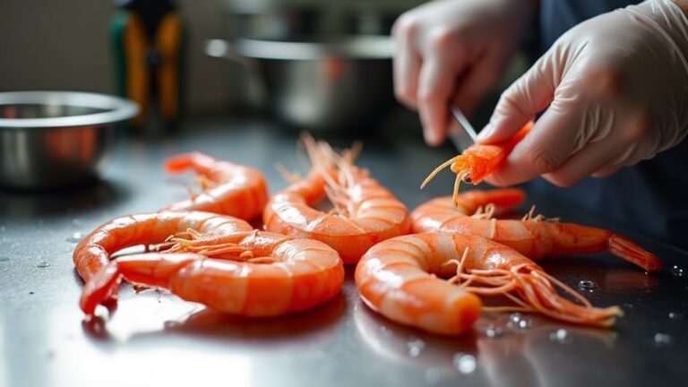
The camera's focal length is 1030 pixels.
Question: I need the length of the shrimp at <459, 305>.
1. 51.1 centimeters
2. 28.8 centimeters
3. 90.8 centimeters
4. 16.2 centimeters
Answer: 4.

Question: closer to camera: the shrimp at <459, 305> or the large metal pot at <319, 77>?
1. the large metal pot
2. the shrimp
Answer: 2.

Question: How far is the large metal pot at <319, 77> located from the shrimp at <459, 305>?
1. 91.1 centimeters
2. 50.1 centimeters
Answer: 2.

